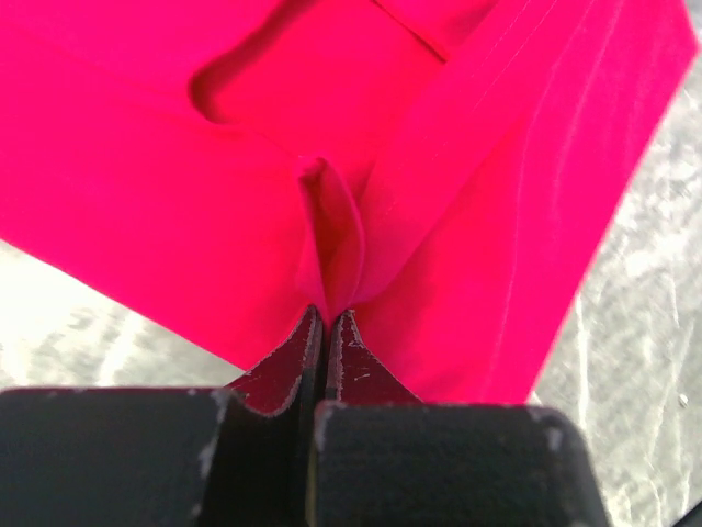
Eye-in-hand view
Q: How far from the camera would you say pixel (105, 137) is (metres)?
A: 0.175 metres
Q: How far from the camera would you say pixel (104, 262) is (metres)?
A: 0.179 metres
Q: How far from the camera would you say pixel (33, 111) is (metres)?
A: 0.168 metres
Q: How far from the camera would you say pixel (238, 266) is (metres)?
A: 0.192 metres
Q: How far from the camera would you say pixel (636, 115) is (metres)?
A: 0.246 metres
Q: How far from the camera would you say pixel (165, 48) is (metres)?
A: 0.176 metres
